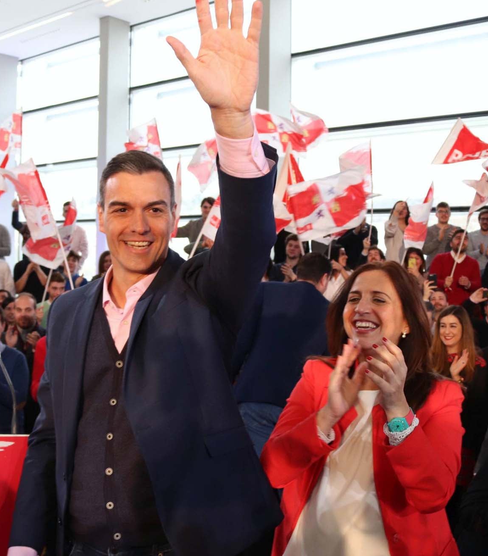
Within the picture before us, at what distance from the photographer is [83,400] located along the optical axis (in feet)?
5.24

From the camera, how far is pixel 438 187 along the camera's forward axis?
9577 millimetres

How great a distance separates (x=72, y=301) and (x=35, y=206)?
548 centimetres

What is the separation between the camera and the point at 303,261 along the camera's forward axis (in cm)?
382

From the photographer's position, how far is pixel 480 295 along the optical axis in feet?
19.4

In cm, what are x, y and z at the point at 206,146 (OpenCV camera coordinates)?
(-37, -131, 755)

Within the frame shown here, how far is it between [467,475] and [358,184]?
10.3ft

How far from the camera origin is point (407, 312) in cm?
222

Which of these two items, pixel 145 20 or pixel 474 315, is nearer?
pixel 474 315

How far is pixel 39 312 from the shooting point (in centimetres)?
740

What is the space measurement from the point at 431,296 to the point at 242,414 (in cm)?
350

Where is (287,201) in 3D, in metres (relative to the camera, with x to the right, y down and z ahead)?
(0.37, -0.65, 6.40)

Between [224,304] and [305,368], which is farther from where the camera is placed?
[305,368]

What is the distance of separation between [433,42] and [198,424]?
9.16 metres

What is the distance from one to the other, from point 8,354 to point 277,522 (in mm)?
4033

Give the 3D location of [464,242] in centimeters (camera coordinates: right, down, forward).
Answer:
(220, -35, 755)

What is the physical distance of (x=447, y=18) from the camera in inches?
372

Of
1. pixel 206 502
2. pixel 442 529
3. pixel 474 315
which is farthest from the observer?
pixel 474 315

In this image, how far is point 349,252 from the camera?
8.09 metres

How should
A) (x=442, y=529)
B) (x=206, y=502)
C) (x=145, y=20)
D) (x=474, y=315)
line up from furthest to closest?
(x=145, y=20), (x=474, y=315), (x=442, y=529), (x=206, y=502)

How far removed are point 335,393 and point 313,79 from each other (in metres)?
9.54

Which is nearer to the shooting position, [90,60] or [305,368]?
[305,368]

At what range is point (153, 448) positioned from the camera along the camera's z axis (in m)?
1.45
